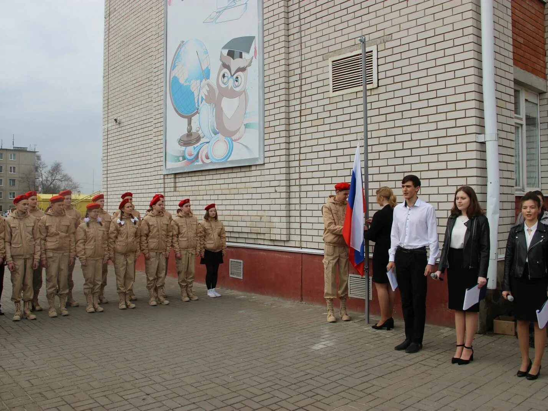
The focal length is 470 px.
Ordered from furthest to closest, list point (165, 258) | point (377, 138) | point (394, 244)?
point (165, 258), point (377, 138), point (394, 244)

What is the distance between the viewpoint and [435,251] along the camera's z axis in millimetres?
5511

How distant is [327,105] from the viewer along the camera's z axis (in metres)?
8.35

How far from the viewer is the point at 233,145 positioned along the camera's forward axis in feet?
33.2

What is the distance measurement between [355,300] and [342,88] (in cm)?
357

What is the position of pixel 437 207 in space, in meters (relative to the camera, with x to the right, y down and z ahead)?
(2.33, 0.03, 6.78)

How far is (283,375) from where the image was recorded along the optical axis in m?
4.87

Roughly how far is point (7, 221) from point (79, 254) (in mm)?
1258

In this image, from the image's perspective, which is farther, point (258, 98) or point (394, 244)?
point (258, 98)

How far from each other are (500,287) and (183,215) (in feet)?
18.9

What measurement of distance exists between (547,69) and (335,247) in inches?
194

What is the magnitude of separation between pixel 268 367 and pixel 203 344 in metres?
1.26

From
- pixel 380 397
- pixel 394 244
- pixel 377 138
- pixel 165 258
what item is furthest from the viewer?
pixel 165 258

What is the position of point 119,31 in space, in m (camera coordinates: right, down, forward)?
(-4.77, -5.39, 14.59)

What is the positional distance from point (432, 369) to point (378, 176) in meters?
3.35

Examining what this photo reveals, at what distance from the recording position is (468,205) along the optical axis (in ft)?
16.9

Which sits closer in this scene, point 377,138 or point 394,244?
point 394,244

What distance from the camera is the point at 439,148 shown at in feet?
22.2

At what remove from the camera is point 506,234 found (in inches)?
267

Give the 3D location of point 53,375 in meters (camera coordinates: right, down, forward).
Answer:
(-2.30, 1.77, 4.93)

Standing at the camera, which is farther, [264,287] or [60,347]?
[264,287]

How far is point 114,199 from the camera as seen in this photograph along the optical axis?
48.2 ft

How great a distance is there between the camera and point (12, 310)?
8.50 meters
